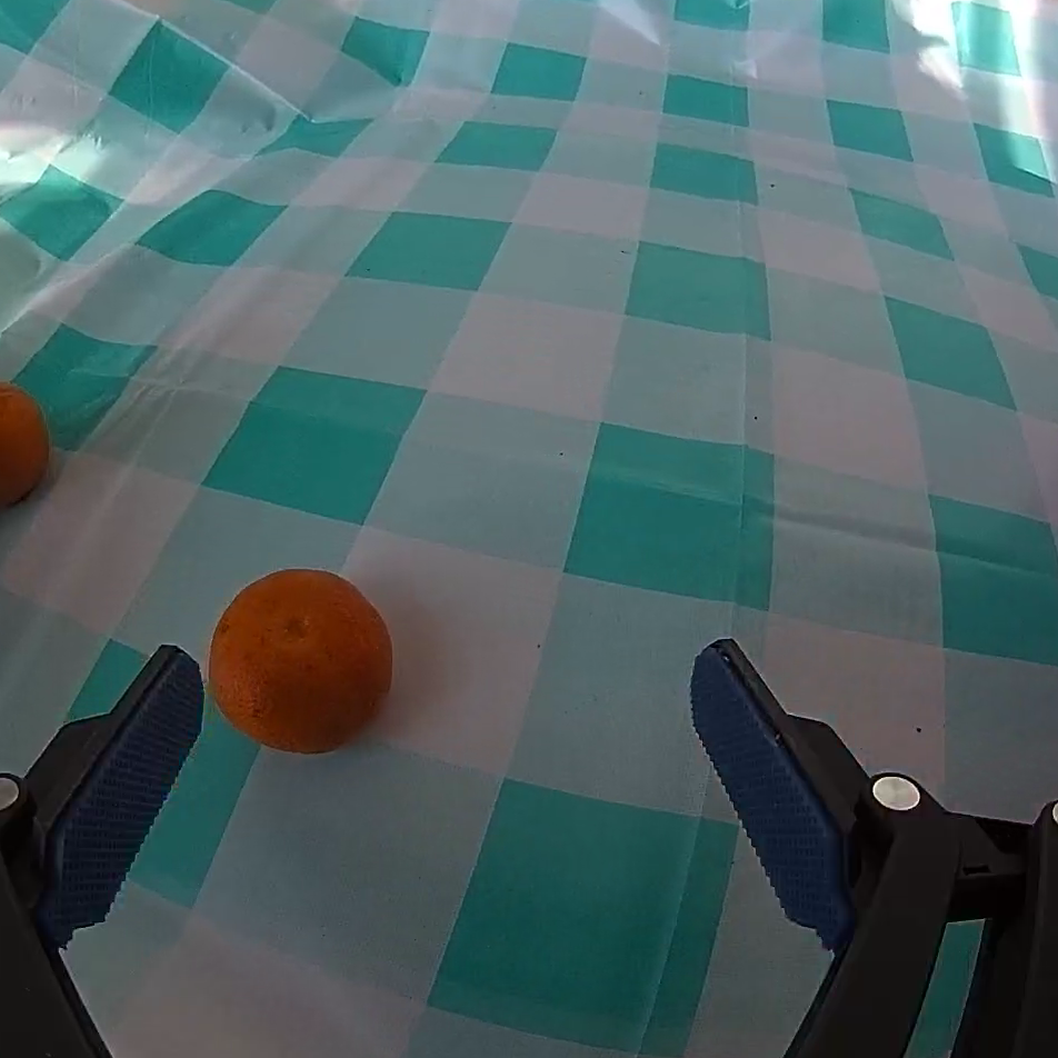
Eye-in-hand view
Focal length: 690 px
how wide is the small orange at (x=300, y=649), more than 0.7 inches? (yes/no)
yes
Measure the small orange at (x=300, y=649) to the green checked sheet at (x=615, y=268), straight line. Measure in inches. Leave out the unit.
7.9
In terms of distance to the camera, which is greater: the small orange at (x=300, y=649) or the green checked sheet?
green checked sheet
